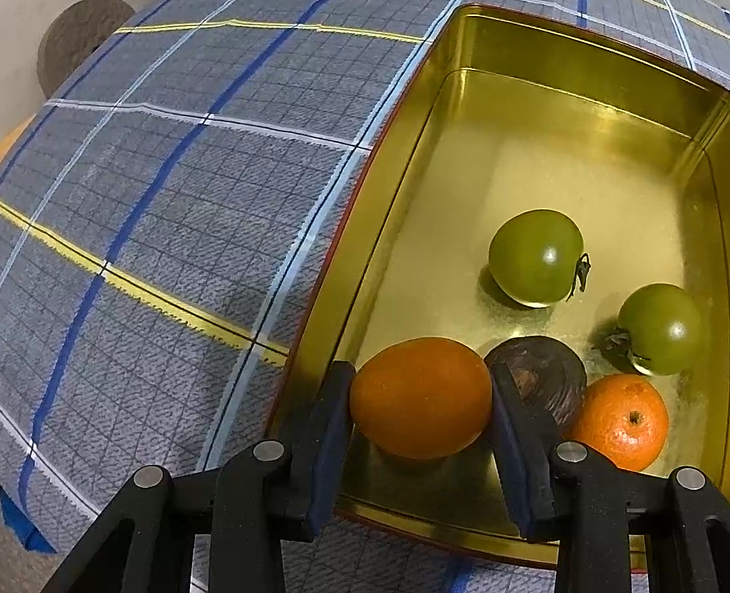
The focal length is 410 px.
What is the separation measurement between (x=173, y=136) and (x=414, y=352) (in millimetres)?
211

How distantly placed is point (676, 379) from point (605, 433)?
0.206ft

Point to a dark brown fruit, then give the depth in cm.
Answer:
[544,373], 11.9 cm

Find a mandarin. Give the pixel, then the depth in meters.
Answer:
[624, 420], 0.109 meters

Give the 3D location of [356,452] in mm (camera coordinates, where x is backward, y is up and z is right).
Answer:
(-144, -58, -4)

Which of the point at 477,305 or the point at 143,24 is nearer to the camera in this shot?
the point at 477,305

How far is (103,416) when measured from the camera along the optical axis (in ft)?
0.521

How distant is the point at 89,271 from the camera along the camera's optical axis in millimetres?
191

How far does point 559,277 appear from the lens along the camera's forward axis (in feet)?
0.438

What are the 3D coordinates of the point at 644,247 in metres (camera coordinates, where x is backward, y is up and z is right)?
(-0.162, 0.022, 0.133)

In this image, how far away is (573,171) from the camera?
0.182m

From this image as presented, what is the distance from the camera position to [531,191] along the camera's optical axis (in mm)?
179

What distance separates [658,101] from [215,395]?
27.9 centimetres

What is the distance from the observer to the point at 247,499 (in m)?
0.067

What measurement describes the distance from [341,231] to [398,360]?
0.143 ft

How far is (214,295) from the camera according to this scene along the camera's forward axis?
0.580ft

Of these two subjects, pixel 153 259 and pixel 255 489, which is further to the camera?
pixel 153 259

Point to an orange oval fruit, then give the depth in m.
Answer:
(420,397), 0.098 m

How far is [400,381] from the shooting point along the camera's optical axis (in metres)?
0.100

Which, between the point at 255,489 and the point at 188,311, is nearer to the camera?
the point at 255,489
